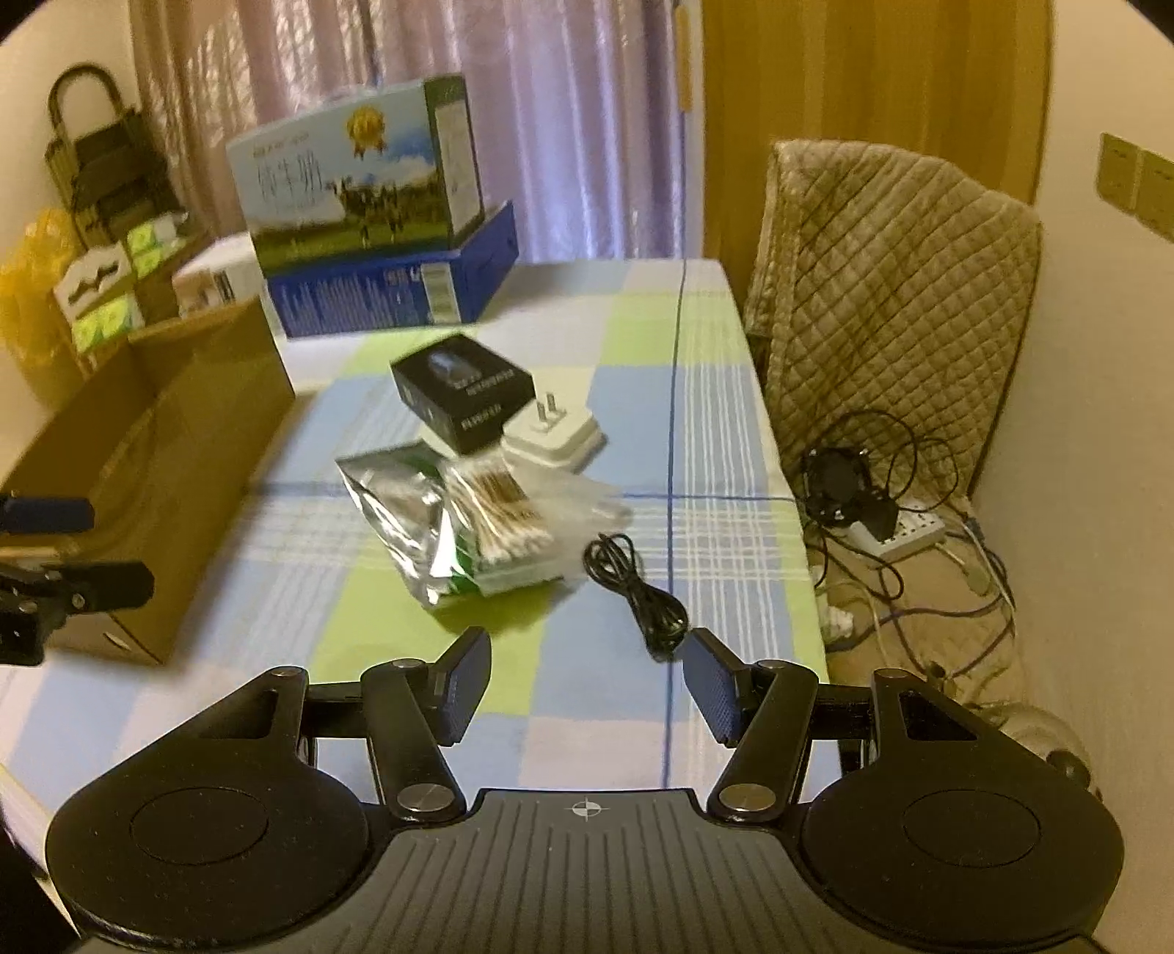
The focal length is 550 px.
> Considering true physical size, which is larger: the white plug adapter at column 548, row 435 or the cardboard box at column 381, row 166?
cardboard box
> State which way the cardboard box at column 381, row 166 must move sideways for it to be horizontally centred in the photo.
right
> To get to the white plug adapter, does the cardboard box at column 381, row 166 need to travel up or down in the frame?
down
> To place the cardboard box at column 381, row 166 at the black box at column 462, row 389, would a person move it down or up in the picture?
down
